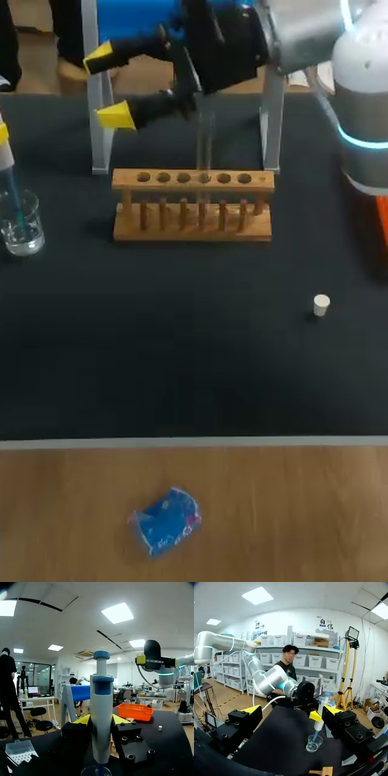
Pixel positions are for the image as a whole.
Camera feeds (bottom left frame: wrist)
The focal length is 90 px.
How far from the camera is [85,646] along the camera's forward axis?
3.536 metres

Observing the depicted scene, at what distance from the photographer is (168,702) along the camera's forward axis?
125.89 inches

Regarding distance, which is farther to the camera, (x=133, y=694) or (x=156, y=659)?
(x=133, y=694)

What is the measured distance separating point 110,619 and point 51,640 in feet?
7.483

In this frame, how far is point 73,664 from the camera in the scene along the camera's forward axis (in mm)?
5342

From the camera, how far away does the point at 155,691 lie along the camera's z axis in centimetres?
172.3

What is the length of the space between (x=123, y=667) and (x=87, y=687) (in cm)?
548.2

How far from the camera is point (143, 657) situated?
191mm

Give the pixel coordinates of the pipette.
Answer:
[101, 715]

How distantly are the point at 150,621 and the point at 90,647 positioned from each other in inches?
106.09

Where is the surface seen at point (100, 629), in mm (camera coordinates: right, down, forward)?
(89, -1502, 2290)

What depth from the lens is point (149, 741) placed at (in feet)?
0.897

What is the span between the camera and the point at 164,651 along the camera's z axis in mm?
2881

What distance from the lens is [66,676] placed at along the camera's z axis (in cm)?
464.7

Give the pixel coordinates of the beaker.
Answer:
[96, 771]

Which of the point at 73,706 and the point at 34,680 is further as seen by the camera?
the point at 34,680

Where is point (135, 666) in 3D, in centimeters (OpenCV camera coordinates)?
(240.4, -77.6, 502.5)

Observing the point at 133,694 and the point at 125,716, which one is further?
the point at 133,694

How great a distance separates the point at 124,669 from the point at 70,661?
138.93 inches
